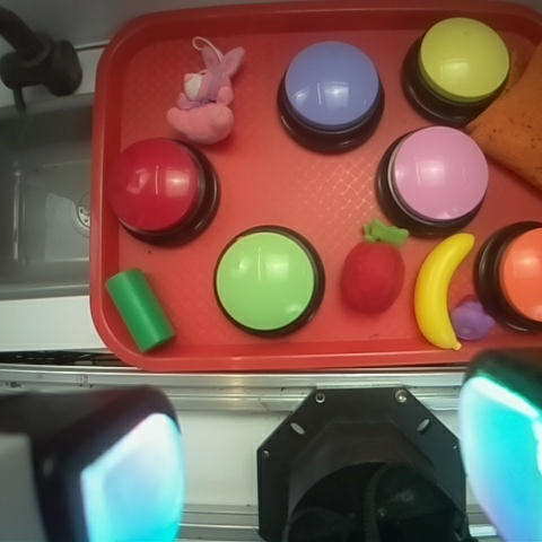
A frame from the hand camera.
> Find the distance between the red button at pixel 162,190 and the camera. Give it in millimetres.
276 millimetres.
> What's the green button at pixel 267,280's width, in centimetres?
8 centimetres.
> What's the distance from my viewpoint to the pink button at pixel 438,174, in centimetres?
28 centimetres.
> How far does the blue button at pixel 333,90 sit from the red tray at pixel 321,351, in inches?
8 inches.
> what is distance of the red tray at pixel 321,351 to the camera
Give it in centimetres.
29 centimetres.
